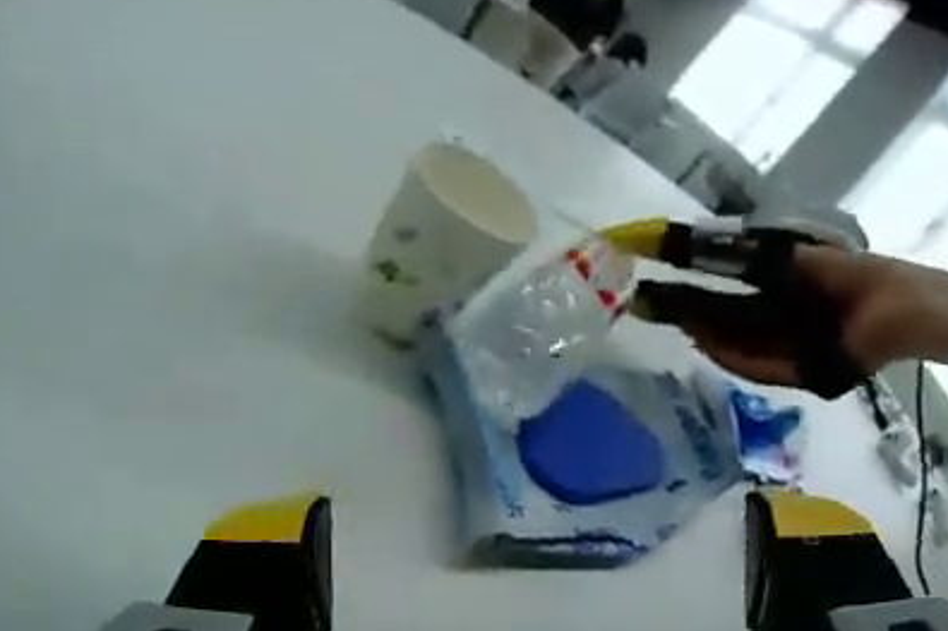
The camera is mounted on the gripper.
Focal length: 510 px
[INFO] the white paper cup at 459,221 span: 0.10 m.
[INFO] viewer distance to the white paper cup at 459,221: 0.20 m.
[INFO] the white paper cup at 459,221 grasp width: 0.05 m.
